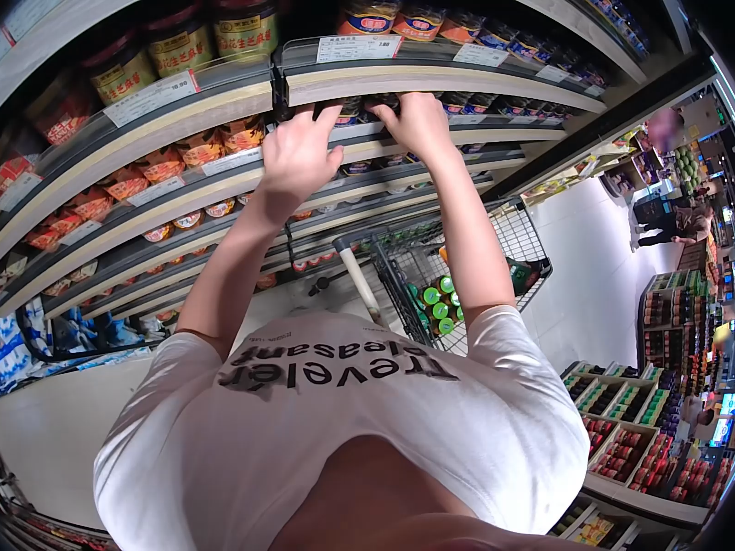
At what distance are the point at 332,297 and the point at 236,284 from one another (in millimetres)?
1116

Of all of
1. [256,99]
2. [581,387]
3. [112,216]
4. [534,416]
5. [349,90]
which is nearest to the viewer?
[534,416]

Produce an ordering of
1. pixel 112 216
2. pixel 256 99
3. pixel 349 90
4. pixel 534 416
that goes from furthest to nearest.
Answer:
pixel 112 216
pixel 349 90
pixel 256 99
pixel 534 416

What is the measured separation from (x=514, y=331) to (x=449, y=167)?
0.227 meters

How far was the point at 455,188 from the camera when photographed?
0.348m

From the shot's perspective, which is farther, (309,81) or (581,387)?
(581,387)

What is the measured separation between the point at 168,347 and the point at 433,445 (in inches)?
11.95

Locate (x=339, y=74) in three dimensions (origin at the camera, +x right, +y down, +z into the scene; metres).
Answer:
(-0.025, -0.207, 0.235)

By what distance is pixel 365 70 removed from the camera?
0.793 ft

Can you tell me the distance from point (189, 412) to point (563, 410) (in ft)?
1.065

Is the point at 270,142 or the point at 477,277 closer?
the point at 270,142

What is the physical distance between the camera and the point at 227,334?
0.351m

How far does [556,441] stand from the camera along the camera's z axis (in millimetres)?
173

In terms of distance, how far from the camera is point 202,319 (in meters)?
0.308

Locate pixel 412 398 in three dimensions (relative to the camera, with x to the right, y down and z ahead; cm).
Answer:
(4.0, 10.8, 23.0)

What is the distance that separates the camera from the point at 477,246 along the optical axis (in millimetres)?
362

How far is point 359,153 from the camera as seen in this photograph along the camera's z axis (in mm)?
425

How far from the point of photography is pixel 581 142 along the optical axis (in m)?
0.599

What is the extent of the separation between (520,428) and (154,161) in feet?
1.648

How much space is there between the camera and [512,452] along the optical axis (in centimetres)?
17.9

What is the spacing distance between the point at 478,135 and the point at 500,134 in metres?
0.067

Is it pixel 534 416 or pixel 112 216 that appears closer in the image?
pixel 534 416

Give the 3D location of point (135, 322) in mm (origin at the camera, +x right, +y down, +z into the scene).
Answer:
(-982, 196, 891)
